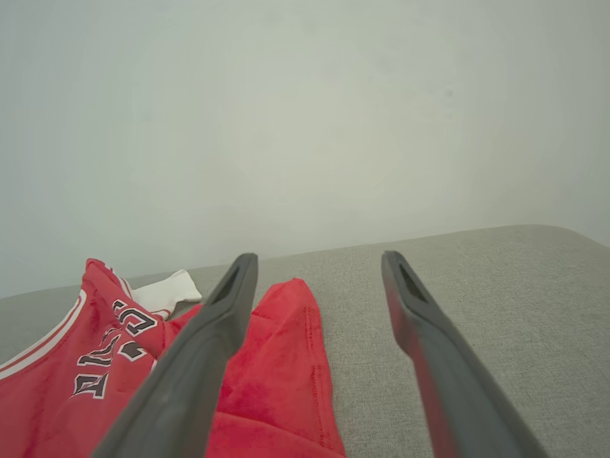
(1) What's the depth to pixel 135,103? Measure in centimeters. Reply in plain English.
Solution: Measured from the camera, pixel 135,103 is 62.8 cm away.
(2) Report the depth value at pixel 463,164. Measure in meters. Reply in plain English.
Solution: The depth of pixel 463,164 is 0.589 m.
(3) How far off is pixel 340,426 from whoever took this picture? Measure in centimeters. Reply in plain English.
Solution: Along the camera's viewing axis, pixel 340,426 is 20.6 cm out.
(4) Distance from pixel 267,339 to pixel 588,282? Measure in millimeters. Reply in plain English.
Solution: A string stretched from pixel 588,282 to pixel 267,339 would measure 333 mm.
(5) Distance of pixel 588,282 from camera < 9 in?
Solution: Nope.
